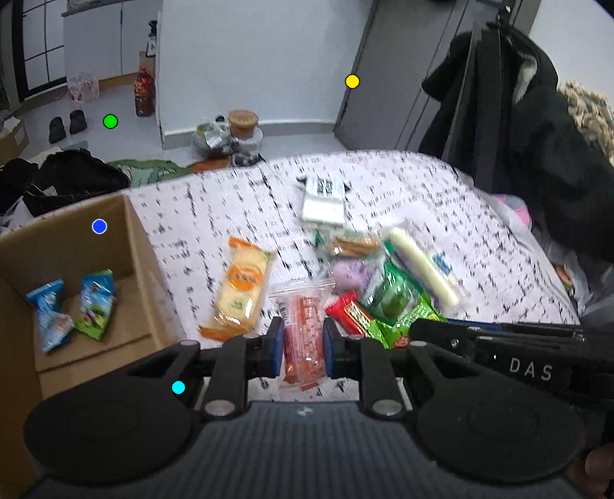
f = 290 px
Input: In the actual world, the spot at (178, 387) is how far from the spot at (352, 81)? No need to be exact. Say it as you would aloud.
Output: One thousand five hundred sixty-six millimetres
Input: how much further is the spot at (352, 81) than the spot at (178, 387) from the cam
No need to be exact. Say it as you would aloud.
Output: One thousand two hundred ten millimetres
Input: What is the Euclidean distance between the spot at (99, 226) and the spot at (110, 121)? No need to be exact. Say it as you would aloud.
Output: One thousand six hundred twenty millimetres
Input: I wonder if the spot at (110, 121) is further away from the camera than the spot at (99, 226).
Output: Yes
